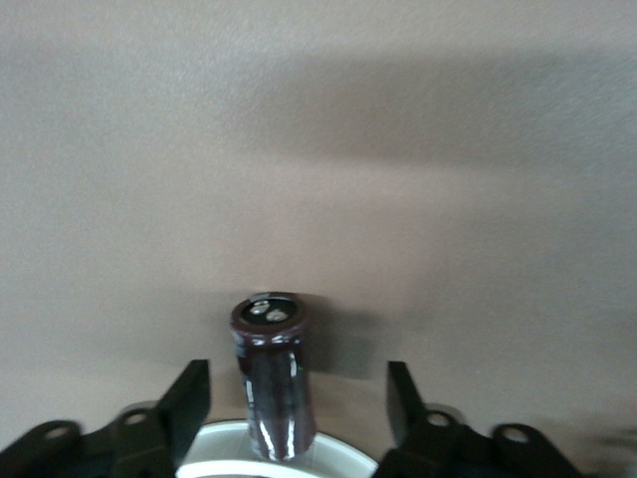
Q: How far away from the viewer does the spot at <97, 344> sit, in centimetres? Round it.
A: 18 cm, roughly.
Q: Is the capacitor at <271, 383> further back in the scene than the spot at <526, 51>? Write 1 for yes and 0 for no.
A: 1
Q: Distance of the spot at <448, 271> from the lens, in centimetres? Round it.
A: Roughly 15 cm.
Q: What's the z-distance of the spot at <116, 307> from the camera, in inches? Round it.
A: Looks like 7 in.
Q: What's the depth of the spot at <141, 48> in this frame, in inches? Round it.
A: About 5 in from the camera.
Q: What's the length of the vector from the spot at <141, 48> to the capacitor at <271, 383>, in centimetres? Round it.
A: 13 cm
